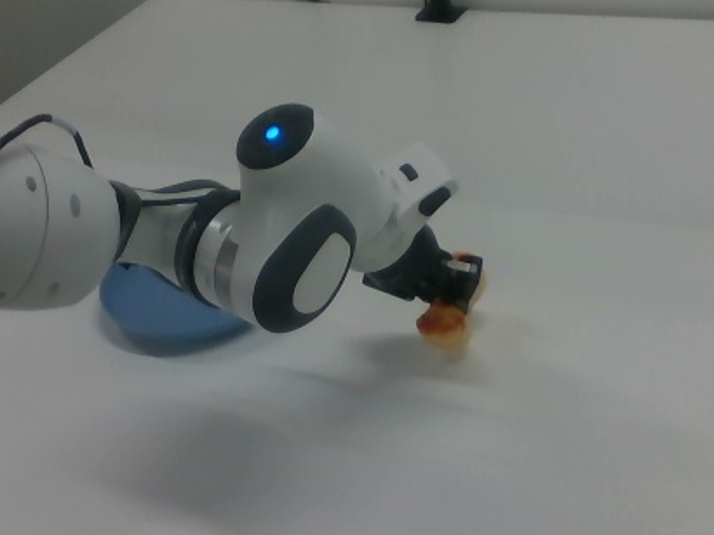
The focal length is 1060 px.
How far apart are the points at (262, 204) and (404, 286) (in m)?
0.213
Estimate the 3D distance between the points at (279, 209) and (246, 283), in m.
0.063
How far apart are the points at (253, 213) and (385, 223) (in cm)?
13.1
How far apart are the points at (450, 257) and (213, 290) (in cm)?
25.4
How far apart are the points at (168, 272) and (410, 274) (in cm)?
22.4
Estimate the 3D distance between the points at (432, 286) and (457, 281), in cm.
4.8
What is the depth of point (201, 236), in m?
0.865
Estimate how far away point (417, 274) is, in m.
0.975
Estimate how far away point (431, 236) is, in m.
0.981
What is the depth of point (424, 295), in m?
1.059
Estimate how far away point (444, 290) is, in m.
1.039
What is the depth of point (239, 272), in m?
0.833
